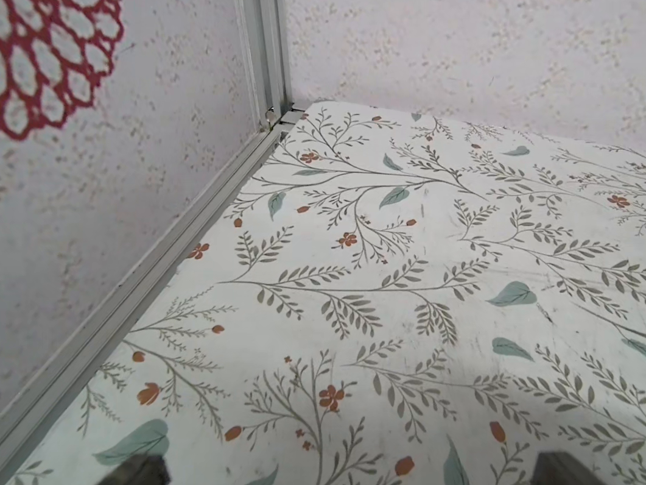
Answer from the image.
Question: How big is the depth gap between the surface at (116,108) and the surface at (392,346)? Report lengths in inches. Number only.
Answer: 3.3

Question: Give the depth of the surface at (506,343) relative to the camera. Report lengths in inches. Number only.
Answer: 8.8

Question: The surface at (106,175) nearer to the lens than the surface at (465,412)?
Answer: no

